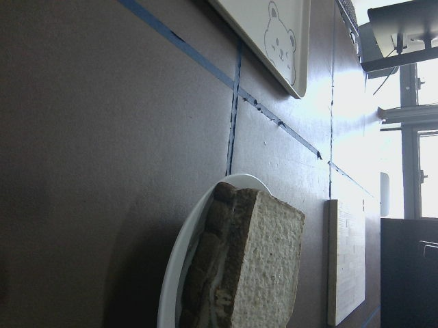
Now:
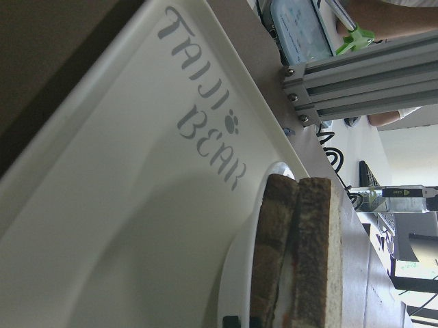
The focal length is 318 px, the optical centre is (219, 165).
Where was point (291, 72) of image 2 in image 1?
out of view
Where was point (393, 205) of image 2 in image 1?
out of view
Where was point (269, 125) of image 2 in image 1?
out of view
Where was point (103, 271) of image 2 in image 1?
out of view
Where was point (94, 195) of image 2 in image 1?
out of view
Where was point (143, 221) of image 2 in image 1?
out of view
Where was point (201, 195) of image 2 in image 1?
out of view
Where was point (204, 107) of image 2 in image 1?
out of view
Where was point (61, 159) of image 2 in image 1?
out of view
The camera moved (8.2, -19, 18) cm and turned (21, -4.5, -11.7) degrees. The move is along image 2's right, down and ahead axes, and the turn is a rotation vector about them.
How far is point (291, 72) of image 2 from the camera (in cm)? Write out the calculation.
Match in image 1: out of view, so can't triangulate
Depth by eye ~ 33.5 cm
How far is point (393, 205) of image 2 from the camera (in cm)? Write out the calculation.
Match in image 1: out of view, so can't triangulate
Depth by eye ~ 83.1 cm
